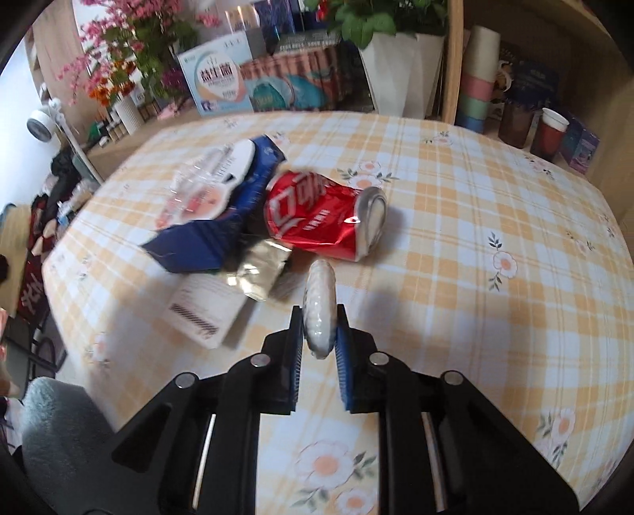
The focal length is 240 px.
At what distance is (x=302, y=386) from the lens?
156 mm

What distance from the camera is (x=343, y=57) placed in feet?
1.38

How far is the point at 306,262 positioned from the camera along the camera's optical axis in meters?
0.22

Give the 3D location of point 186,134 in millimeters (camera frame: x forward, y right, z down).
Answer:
(482, -322, -293)

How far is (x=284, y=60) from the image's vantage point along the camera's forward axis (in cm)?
36.3

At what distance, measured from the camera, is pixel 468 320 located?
0.540 feet

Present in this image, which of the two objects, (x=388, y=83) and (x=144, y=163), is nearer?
(x=388, y=83)

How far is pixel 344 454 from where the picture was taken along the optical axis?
12.3 cm

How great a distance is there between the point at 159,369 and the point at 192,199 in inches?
6.78

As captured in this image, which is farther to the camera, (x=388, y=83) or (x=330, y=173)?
(x=388, y=83)

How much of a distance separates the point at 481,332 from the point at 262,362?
0.17 metres

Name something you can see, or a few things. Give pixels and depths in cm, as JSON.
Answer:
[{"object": "white lid", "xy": [319, 305], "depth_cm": 10.4}, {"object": "can", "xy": [317, 218], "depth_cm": 20.4}]

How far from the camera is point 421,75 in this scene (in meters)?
0.32

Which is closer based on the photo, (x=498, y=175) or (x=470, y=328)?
(x=470, y=328)

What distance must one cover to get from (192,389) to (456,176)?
331 mm

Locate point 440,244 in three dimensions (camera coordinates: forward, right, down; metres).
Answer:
(0.211, 0.115, -0.009)

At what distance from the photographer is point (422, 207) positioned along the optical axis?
0.785 feet

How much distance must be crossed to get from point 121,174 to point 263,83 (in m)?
0.42
